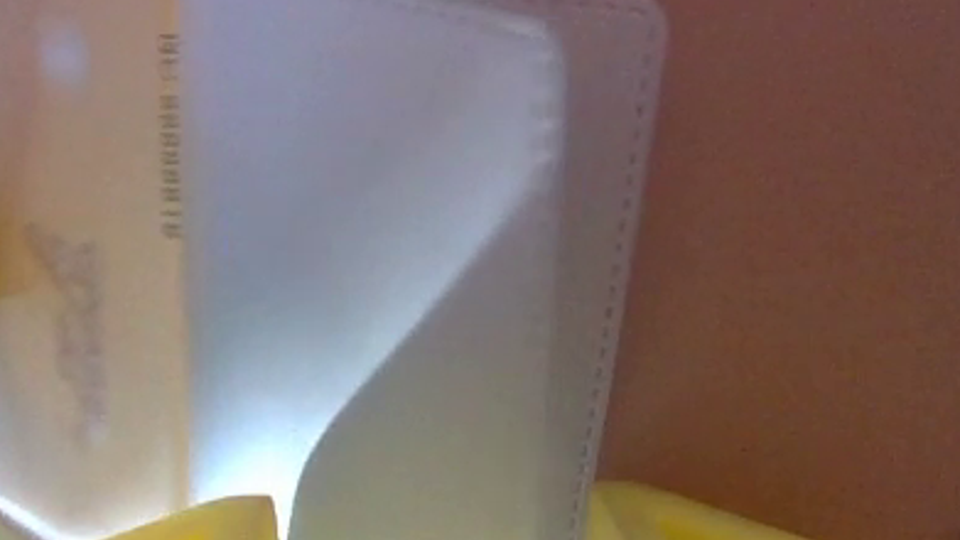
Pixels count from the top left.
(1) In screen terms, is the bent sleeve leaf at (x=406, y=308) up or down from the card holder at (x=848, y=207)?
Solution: down
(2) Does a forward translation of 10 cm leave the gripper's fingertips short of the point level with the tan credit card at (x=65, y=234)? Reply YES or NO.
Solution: NO
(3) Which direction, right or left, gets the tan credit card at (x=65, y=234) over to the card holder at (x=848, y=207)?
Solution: right
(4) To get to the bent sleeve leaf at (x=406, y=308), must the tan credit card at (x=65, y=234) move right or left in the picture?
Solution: right
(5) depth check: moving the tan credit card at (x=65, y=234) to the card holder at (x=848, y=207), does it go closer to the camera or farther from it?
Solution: closer
